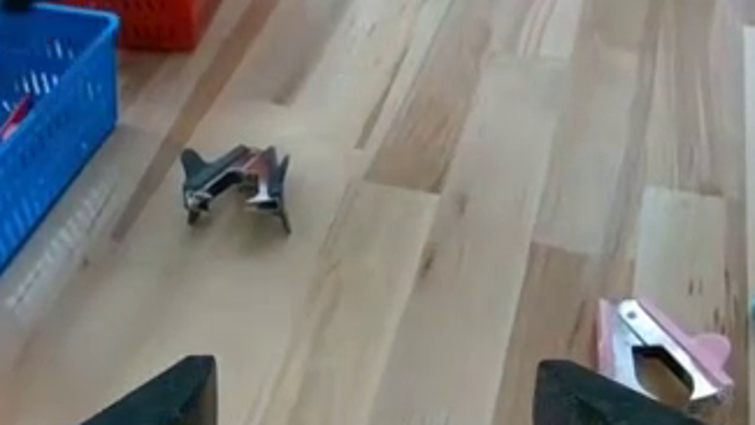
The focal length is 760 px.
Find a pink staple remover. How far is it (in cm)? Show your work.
Position in the image: (640, 330)
Edge pixels: (597, 326), (730, 386)
Apparent size = sqrt((730 - 597)**2 + (386 - 326)**2) = 146 px
Real size ~ 4.9 cm
Depth = focal length * real size / apparent size = 760 * 4.9 / 146 = 25.5 cm
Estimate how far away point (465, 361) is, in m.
0.30
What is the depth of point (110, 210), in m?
0.36
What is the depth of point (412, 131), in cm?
38.4
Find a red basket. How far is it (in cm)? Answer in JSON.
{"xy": [163, 3], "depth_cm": 41.3}
